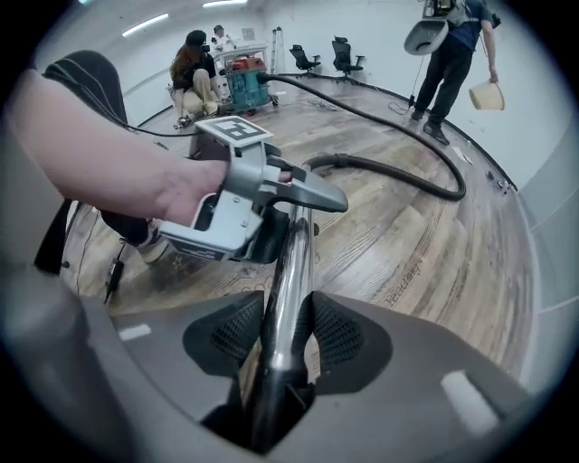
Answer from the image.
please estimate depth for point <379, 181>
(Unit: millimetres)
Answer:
It's about 439 mm away.
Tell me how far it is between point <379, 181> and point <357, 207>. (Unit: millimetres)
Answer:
Estimated: 176 mm.
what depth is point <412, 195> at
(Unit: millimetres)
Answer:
Looks like 388 mm.
